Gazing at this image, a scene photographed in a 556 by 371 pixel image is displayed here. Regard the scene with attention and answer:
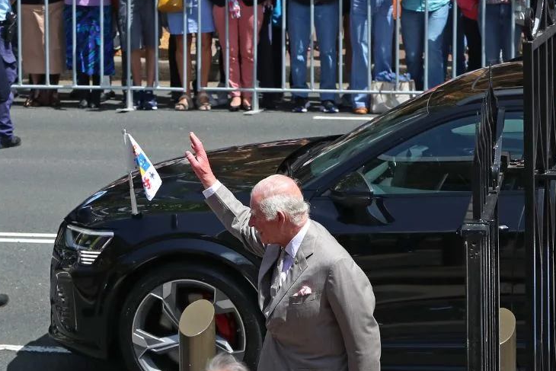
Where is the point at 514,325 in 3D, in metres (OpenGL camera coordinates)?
(0.95, -0.56, -13.75)

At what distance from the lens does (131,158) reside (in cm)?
1638

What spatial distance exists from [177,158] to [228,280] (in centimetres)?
262

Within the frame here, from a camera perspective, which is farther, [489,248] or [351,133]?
[351,133]

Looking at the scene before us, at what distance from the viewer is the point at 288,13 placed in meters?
35.2

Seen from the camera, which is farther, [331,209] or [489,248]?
[331,209]

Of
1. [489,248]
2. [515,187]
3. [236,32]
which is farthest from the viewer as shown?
[236,32]

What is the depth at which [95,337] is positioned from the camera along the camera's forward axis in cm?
1898

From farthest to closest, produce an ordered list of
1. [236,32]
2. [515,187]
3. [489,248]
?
[236,32] → [515,187] → [489,248]

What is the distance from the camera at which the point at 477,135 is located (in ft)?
34.0

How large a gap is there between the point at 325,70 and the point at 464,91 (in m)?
16.7

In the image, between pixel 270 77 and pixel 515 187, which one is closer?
pixel 515 187

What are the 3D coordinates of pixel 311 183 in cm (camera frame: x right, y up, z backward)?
(18, 1, -1844)

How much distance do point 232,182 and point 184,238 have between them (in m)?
0.83

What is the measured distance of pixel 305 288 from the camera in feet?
43.2

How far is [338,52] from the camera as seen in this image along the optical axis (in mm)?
35004

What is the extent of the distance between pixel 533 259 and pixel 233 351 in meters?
8.42

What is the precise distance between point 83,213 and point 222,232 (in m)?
1.33

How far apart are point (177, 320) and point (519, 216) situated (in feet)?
7.25

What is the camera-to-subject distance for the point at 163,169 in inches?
788

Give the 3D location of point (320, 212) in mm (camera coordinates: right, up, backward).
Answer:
(227, -147, -18287)

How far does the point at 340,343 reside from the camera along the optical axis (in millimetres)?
13327

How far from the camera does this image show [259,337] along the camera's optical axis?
18.5m
